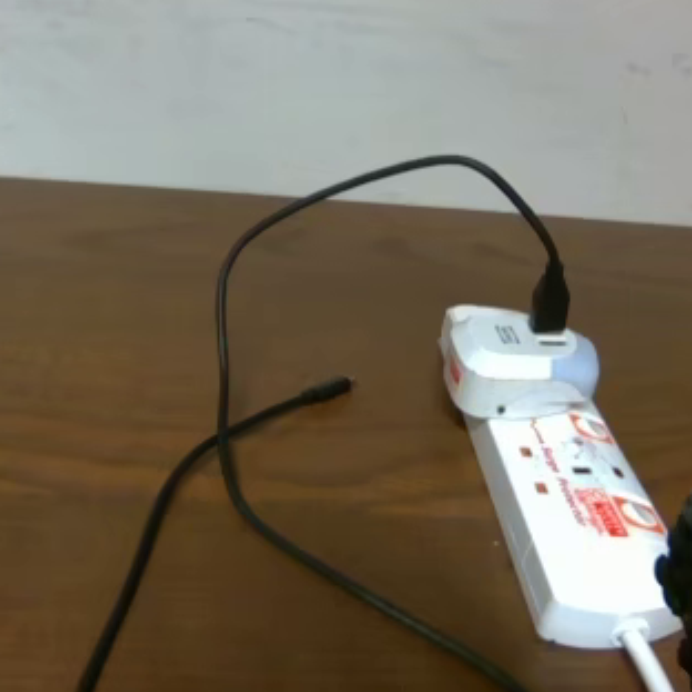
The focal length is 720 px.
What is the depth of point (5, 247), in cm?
51.7
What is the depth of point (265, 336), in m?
0.441
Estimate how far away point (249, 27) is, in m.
0.551
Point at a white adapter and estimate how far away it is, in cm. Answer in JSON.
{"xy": [582, 528], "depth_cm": 28.8}
